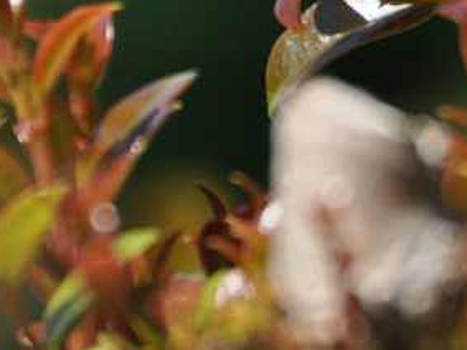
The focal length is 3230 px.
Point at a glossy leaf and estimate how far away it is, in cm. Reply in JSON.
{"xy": [335, 35], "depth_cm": 40.0}
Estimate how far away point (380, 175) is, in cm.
33.7
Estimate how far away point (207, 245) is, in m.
0.377
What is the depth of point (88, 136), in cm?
37.9
